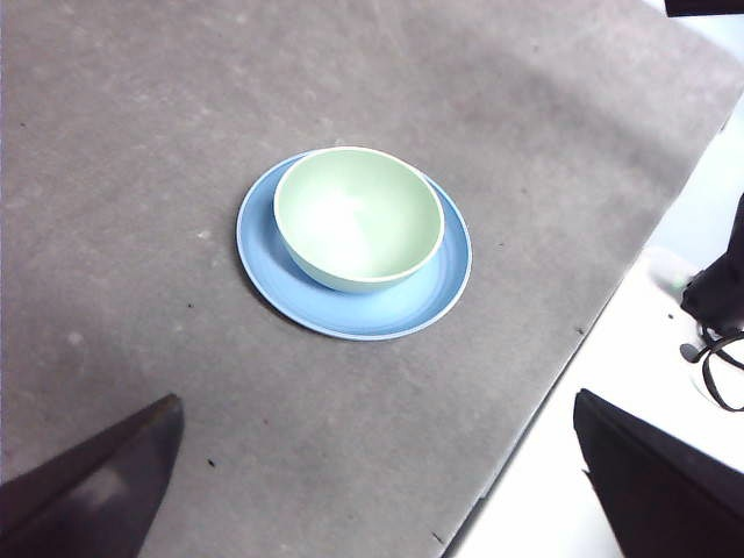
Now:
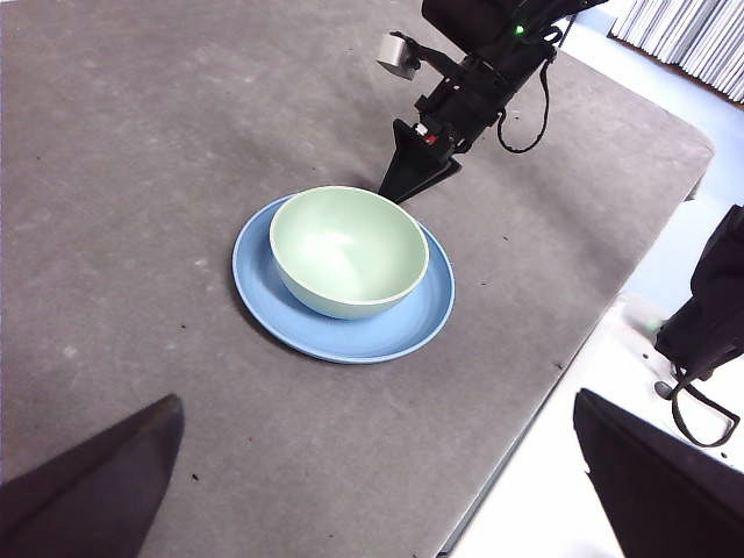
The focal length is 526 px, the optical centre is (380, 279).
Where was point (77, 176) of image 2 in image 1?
[66, 142]
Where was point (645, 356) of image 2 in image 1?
[671, 316]
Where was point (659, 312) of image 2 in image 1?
[687, 267]
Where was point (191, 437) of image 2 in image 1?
[205, 423]
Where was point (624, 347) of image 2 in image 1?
[649, 307]
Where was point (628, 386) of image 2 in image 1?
[651, 349]
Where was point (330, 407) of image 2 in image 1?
[345, 385]
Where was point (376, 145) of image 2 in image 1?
[383, 91]
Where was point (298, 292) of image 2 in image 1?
[306, 267]
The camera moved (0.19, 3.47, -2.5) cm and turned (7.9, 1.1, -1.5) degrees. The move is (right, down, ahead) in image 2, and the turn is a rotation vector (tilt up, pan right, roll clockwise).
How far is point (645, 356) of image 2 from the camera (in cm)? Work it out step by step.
Match in image 1: (671, 316)
Lens distortion: small
Without the rotation = (671, 316) rotated by (-7.9, -1.1, 1.5) degrees = (662, 397)
Shift in y = 397 - 356 = 41 px
Pixels from centre = 397 - 279 = 118 px
Depth = (focal length * move down - pixels from centre * move ahead) / shift = (526 * 3.47 - 118 * (-2.5)) / 41 = (1825.22 - (-295)) / 41 = 2120.22 / 41 = 51.7 cm
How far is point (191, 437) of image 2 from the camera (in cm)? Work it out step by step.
Match in image 1: (205, 423)
Lens distortion: small
Without the rotation = (205, 423) rotated by (-7.9, -1.1, 1.5) degrees = (180, 501)
Shift in y = 501 - 437 = 64 px
Pixels from centre = 501 - 279 = 222 px
Depth = (focal length * move down - pixels from centre * move ahead) / shift = (526 * 3.47 - 222 * (-2.5)) / 64 = (1825.22 - (-555)) / 64 = 2380.22 / 64 = 37.2 cm
